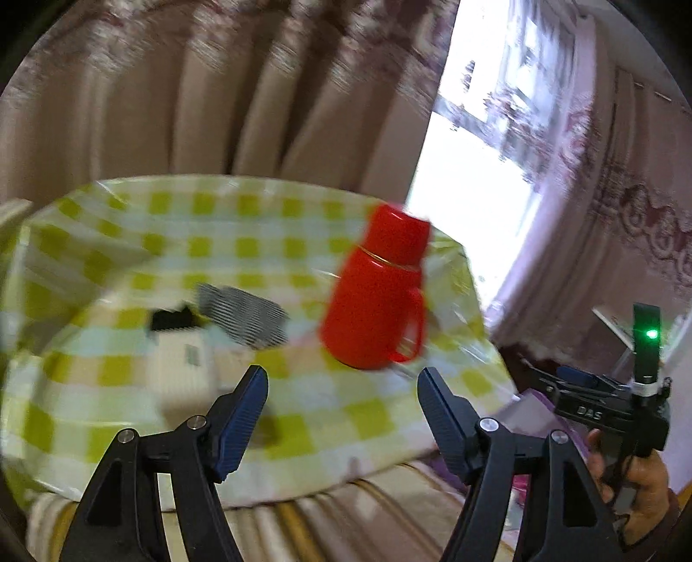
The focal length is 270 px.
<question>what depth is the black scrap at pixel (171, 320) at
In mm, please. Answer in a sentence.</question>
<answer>From where the picture was taken, the black scrap at pixel (171, 320) is about 326 mm away.</answer>
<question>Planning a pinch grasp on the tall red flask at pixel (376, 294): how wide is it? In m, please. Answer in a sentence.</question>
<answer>The tall red flask at pixel (376, 294) is roughly 0.117 m across.</answer>
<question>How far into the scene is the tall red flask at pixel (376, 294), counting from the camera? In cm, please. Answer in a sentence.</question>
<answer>Measured from the camera, the tall red flask at pixel (376, 294) is 32.6 cm away.</answer>
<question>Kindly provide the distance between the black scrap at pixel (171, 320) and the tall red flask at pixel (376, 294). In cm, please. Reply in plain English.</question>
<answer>Straight-line distance, the black scrap at pixel (171, 320) to the tall red flask at pixel (376, 294): 29.0 cm.</answer>
